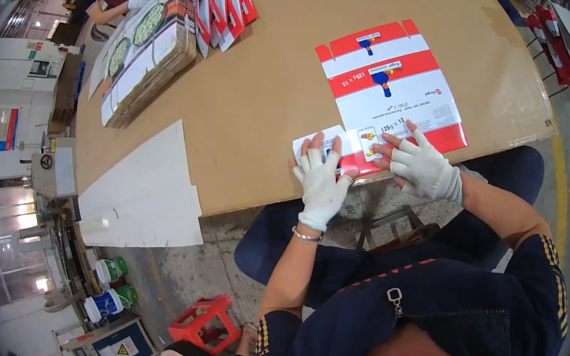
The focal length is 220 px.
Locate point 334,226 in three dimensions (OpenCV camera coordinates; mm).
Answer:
(265, 257, 1136)

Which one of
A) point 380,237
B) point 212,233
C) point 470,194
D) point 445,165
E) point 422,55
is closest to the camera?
point 470,194

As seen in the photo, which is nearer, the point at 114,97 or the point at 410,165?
the point at 410,165

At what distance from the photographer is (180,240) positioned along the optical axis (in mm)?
617

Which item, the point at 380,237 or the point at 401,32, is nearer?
the point at 401,32

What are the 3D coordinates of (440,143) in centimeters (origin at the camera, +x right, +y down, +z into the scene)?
(27.7, -6.4, 31.8)

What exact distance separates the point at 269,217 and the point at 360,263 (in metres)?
0.30

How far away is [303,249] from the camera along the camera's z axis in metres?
0.35

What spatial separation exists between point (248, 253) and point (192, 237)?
201mm

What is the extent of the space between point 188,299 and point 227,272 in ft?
2.45

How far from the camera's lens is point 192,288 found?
1.68m

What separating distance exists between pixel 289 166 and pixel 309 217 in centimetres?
13.7

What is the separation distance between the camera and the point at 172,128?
0.60m

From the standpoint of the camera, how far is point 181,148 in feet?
1.93

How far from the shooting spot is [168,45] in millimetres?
460

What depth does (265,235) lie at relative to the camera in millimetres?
551

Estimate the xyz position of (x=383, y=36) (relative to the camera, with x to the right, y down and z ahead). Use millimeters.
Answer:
(203, -297, 354)

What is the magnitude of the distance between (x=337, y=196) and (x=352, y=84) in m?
0.23

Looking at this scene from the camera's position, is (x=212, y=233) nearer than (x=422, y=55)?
No

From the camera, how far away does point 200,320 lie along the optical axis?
1198 millimetres

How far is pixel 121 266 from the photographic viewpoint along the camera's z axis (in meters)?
2.24

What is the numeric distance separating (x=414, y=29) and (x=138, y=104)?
84.2 centimetres

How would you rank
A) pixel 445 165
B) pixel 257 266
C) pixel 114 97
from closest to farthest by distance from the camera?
pixel 445 165, pixel 257 266, pixel 114 97
